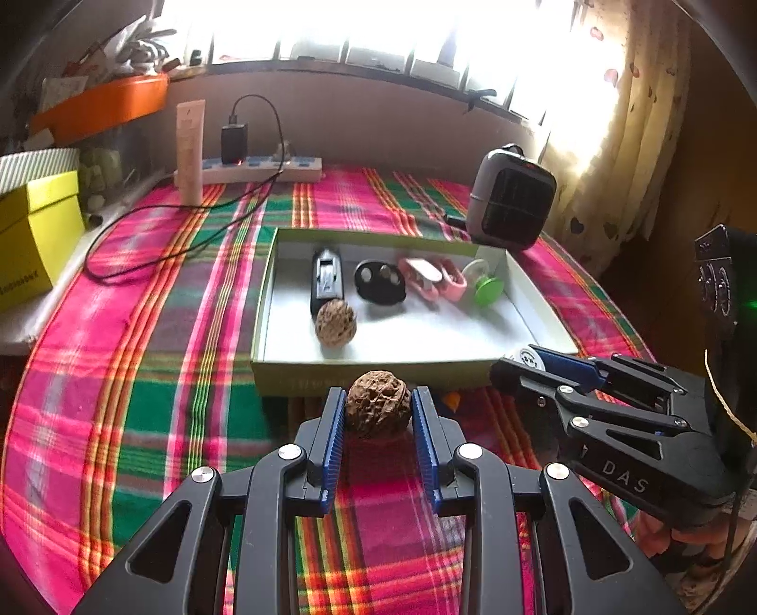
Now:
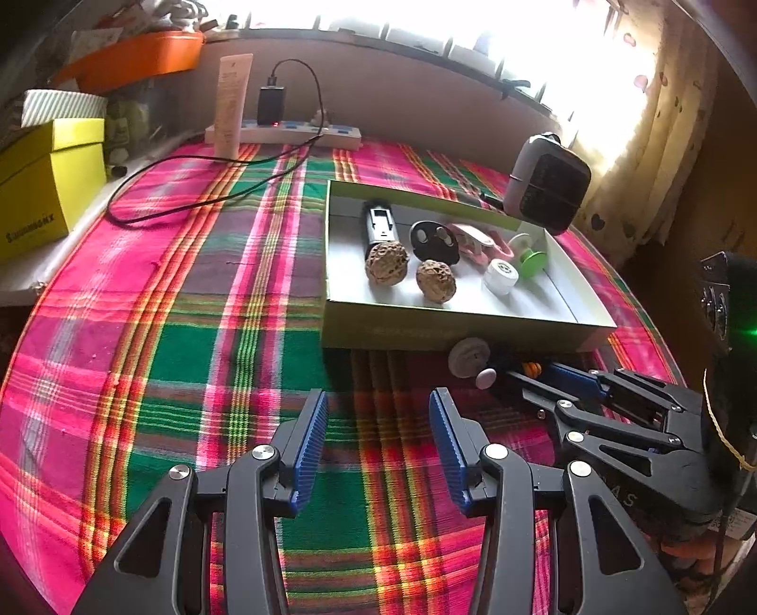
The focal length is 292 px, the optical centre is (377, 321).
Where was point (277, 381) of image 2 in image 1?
[224, 430]
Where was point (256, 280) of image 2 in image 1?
[209, 336]
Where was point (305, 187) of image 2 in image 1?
[261, 231]
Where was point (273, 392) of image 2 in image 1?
[221, 440]
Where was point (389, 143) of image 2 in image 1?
[354, 169]
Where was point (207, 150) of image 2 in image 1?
[174, 196]
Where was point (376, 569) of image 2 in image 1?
[309, 592]
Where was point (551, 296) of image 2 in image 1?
[510, 322]
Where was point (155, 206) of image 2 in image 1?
[126, 260]
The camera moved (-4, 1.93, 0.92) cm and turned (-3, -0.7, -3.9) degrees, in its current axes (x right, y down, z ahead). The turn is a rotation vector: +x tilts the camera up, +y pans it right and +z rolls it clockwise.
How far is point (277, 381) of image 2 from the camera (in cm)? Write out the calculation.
In image 1: (224, 430)
Lens distortion: too large to triangulate
Estimated depth ≈ 13.7 cm
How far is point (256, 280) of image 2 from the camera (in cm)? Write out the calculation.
In image 1: (209, 336)
Lens distortion: too large to triangulate
Estimated depth ≈ 17.7 cm
